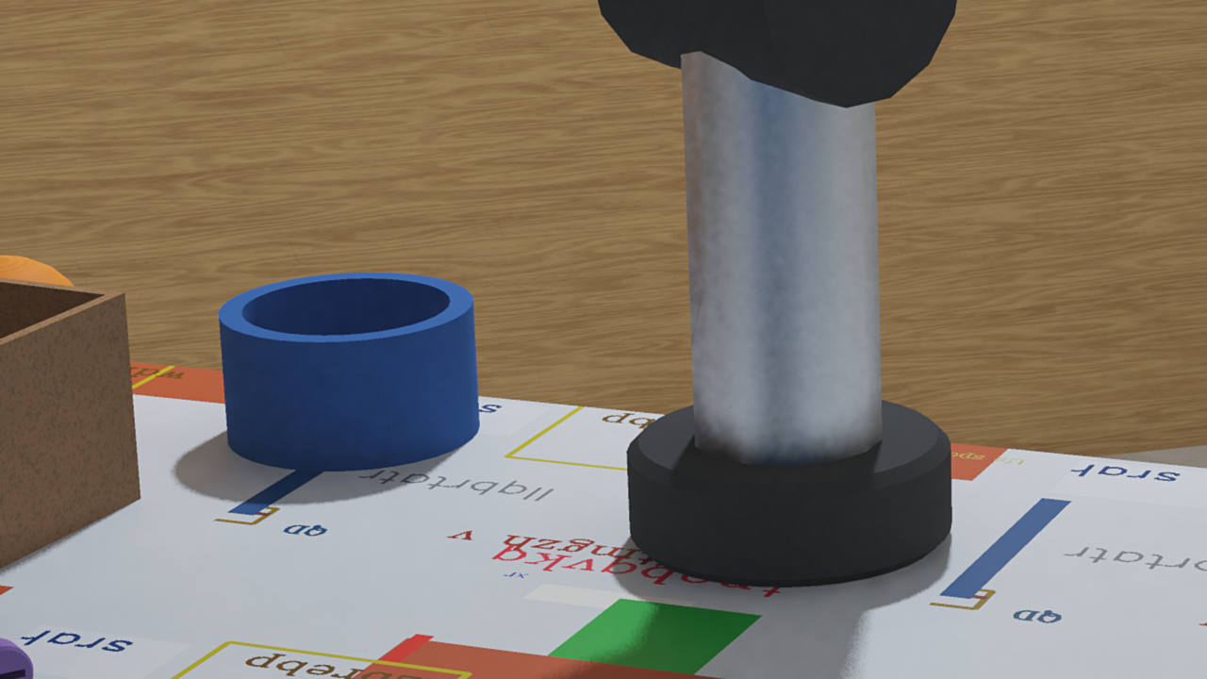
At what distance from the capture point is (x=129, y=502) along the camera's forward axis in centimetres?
135.0

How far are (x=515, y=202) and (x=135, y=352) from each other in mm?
436

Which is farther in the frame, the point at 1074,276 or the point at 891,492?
the point at 1074,276

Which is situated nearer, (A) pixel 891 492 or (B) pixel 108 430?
(A) pixel 891 492

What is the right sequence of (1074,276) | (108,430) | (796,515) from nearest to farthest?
(796,515) < (108,430) < (1074,276)

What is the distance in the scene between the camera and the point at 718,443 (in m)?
1.259

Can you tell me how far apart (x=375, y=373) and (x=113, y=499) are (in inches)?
4.04

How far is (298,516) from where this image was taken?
1.330 metres

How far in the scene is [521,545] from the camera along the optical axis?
1292mm

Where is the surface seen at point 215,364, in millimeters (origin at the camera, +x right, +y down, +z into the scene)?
(-414, 27, 4133)

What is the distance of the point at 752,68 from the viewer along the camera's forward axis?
47.51 inches

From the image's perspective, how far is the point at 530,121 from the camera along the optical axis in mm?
4135

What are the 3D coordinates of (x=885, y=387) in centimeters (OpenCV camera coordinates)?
(31.4, 5.3, 430.4)

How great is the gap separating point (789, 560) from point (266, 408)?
0.235m

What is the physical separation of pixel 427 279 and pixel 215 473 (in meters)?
0.117

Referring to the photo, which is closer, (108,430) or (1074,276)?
(108,430)

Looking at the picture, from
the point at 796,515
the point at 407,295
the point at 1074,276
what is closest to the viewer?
the point at 796,515

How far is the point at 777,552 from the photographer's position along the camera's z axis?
1.235m

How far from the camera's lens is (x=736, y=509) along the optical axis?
123.4cm

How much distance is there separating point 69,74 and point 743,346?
2853 mm

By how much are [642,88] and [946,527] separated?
290.3cm

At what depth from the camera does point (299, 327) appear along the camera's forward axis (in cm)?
144.3

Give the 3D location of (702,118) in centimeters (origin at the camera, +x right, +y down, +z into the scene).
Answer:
(3.1, -7.0, 123.0)
